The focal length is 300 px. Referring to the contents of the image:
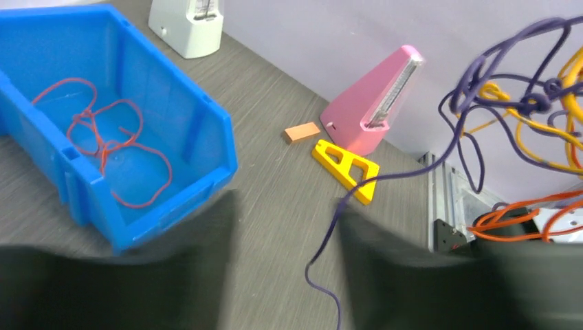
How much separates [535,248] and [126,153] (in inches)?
15.77

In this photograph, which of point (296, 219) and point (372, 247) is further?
point (296, 219)

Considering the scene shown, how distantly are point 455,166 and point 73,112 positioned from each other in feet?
2.474

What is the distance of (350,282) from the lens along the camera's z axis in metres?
0.104

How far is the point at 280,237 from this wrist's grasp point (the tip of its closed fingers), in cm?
25.3

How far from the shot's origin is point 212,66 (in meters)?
0.545

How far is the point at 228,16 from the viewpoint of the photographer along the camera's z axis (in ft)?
2.192

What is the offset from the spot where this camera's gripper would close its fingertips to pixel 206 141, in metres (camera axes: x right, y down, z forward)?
(-0.096, -0.047, 0.197)

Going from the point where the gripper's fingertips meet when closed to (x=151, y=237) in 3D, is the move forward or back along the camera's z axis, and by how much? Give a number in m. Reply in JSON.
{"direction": "forward", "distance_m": 0.143}

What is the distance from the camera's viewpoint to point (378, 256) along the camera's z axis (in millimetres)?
74

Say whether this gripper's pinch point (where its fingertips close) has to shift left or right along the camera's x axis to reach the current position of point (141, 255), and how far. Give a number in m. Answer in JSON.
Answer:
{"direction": "left", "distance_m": 0.033}

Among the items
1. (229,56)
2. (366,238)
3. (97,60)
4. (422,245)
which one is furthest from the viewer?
(229,56)

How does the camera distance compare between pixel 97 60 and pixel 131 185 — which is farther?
pixel 97 60

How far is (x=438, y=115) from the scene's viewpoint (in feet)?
2.114

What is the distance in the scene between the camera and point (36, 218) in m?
0.282

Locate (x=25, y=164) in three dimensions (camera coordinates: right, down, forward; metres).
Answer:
(-0.278, -0.001, 0.307)

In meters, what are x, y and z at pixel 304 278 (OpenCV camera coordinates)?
(0.017, 0.140, 0.370)

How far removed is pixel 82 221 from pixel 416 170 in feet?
1.940

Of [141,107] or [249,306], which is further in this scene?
[141,107]

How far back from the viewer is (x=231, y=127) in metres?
0.327

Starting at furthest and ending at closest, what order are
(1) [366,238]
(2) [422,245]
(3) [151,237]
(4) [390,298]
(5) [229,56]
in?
(5) [229,56] > (2) [422,245] > (3) [151,237] > (1) [366,238] > (4) [390,298]

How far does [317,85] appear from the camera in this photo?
0.690m

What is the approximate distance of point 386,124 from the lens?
21.71 inches

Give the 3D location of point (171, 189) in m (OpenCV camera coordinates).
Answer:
(-0.146, 0.029, 0.360)

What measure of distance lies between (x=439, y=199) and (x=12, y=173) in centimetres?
66.9

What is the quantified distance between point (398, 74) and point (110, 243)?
0.453m

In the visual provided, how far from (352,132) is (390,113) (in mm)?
78
